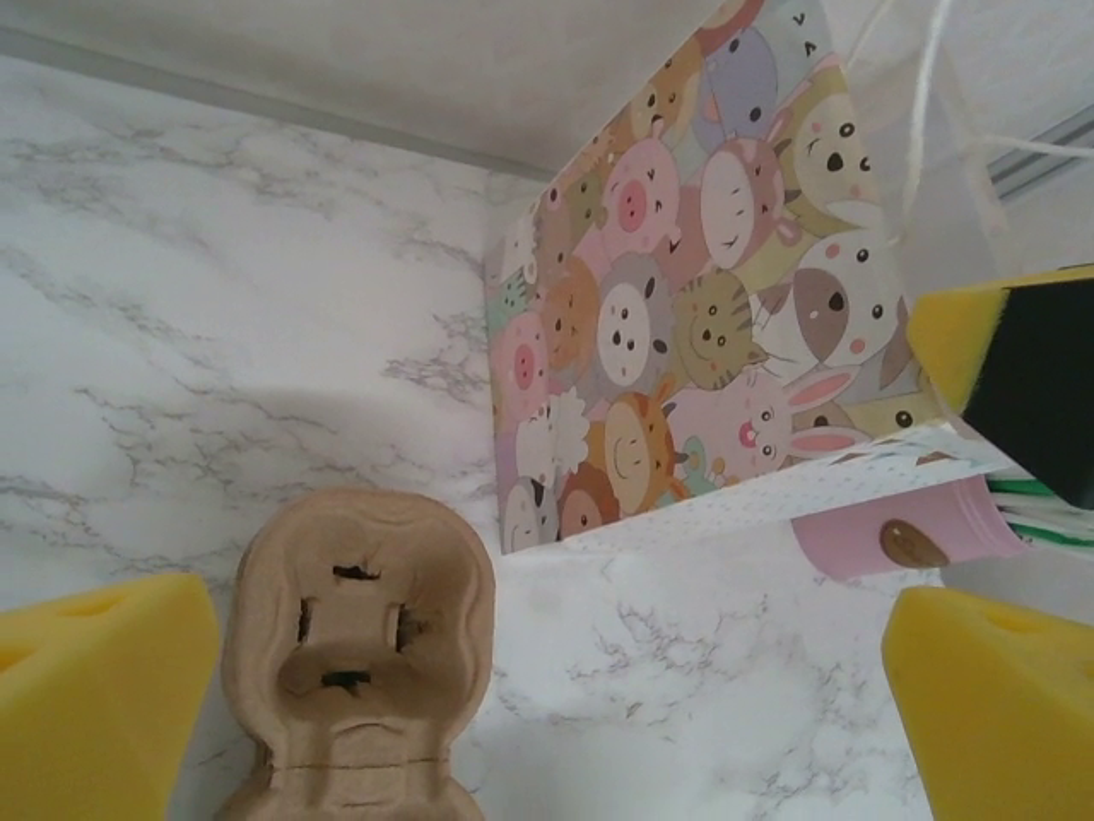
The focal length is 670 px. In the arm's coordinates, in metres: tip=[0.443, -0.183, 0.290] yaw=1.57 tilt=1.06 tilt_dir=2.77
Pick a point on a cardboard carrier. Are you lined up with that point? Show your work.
Cardboard carrier: pixel (354, 657)
Spot straight below the gripper: (260, 671)
Error right in the image ≈ 0.047 m
Error up in the image ≈ 0.010 m
Image right, in the arm's axes = (cos(yaw), sin(yaw)) = (cos(1.57), sin(1.57)) = (0.001, 1.000)
Image up, in the arm's axes = (-sin(yaw), cos(yaw)) = (-1.000, 0.001)
Move = error right * image right + error up * image up = 0.047 * (0.001, 1.000) + 0.010 * (-1.000, 0.001) = (-0.010, 0.047) m
Goal = tip + move = (0.443, -0.183) + (-0.010, 0.047) = (0.433, -0.136) m
Length of the move = sqrt((-0.010)^2 + 0.047^2) = 0.048 m
Lined up (within 0.02 m)? 0.048 >= 0.02, so no
